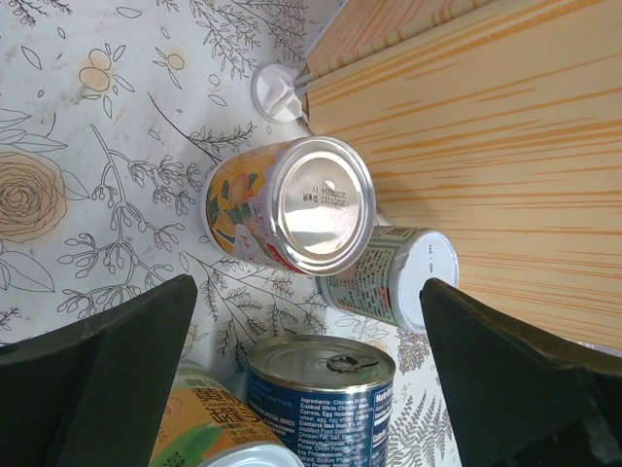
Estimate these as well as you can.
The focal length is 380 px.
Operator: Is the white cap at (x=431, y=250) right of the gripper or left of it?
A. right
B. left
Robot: A
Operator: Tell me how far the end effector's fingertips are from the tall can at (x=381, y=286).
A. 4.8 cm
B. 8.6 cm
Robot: B
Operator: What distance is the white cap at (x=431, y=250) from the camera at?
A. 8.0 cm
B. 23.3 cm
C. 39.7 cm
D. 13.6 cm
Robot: B
